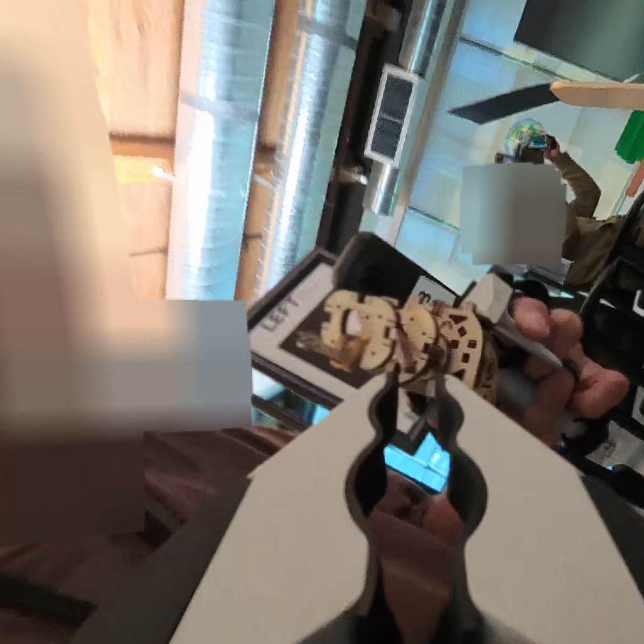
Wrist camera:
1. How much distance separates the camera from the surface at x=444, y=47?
Approx. 202.7 inches
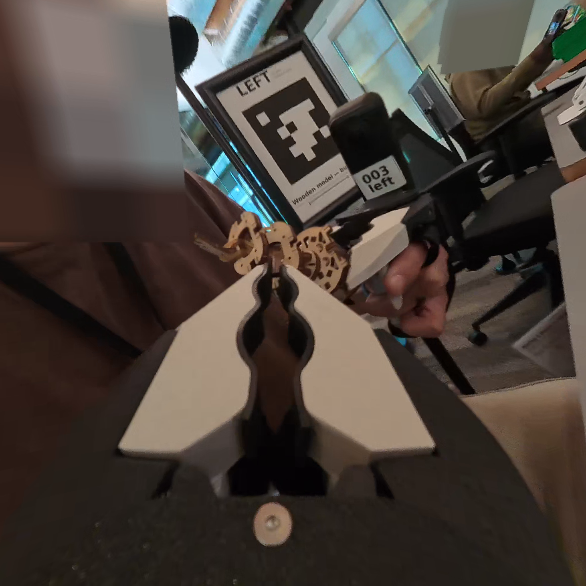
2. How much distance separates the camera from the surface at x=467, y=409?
Approx. 2.9 inches
